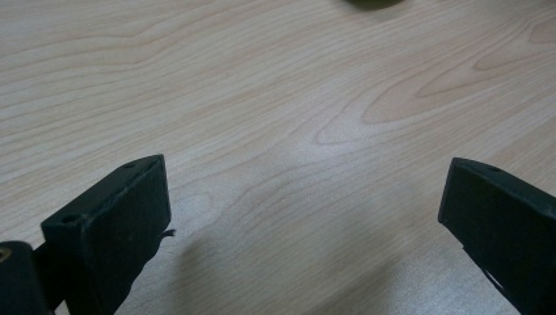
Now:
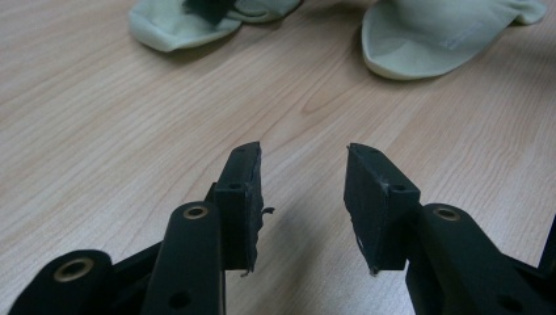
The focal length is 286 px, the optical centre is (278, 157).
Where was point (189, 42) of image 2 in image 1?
out of view
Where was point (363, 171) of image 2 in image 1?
on the gripper
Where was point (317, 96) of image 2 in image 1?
[491, 57]
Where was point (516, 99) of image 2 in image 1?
out of view
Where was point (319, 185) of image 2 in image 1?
[493, 124]
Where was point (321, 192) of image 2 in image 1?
[495, 129]
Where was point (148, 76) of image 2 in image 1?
[339, 12]
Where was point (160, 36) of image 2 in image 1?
out of view
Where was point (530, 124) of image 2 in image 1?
out of view
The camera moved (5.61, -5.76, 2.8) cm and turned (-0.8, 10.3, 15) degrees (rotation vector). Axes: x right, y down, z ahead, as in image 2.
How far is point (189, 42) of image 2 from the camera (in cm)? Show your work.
Same point in image 1: out of view, so can't triangulate
Depth ≈ 16.9 cm
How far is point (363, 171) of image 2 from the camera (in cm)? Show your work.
Same point in image 1: it moves with the camera, so can't triangulate
Depth ≈ 8.7 cm
